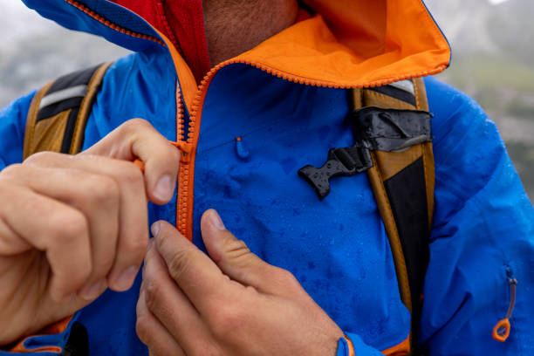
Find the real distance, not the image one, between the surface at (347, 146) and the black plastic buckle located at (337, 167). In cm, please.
Best guess: 2.7 centimeters.
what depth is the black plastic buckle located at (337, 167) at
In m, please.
0.349 meters, roughly.
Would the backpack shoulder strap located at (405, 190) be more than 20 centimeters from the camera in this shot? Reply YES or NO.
YES.
